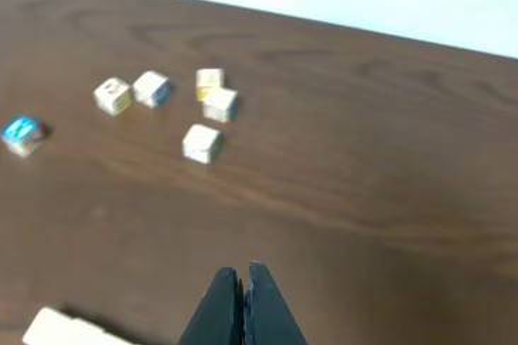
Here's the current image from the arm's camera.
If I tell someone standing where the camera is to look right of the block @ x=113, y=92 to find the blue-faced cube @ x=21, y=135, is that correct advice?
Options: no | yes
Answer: no
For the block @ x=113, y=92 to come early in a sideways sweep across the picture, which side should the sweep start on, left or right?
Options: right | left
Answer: left
